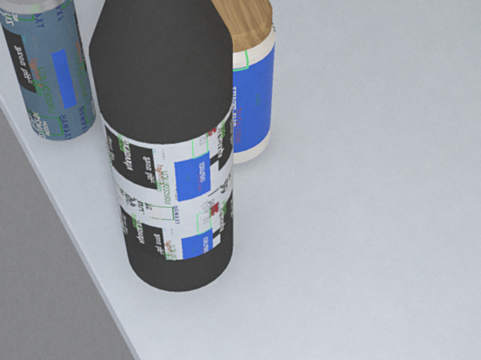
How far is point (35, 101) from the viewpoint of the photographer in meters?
0.567

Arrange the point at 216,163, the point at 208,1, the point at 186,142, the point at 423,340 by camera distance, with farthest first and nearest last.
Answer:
the point at 423,340 → the point at 216,163 → the point at 186,142 → the point at 208,1

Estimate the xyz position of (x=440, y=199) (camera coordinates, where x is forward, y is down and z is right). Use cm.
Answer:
(56.9, 1.5, 15.2)

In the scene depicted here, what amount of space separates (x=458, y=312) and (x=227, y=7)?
0.259m

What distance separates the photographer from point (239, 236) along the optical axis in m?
0.545

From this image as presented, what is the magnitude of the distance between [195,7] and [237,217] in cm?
22.4

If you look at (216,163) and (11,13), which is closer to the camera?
(216,163)

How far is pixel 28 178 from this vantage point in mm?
1641

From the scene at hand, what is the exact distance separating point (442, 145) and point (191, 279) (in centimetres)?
23.9

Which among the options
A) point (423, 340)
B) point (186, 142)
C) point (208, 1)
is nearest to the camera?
point (208, 1)

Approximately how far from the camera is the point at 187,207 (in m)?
0.445

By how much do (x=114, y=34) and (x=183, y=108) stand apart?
0.050 m

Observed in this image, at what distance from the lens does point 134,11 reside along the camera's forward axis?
1.163 feet

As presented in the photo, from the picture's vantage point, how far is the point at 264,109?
1.824 ft

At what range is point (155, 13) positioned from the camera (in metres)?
0.353

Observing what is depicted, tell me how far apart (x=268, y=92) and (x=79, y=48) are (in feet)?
0.469

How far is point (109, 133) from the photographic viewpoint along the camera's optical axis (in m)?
0.415

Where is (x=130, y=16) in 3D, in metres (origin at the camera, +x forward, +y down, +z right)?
(0.356, -0.078, -0.052)

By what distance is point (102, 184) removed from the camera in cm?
57.6

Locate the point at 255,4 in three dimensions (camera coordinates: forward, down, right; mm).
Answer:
(512, -120, 10)

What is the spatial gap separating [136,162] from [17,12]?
6.39 inches

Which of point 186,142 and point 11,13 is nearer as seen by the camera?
point 186,142

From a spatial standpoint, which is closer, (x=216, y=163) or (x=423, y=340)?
(x=216, y=163)
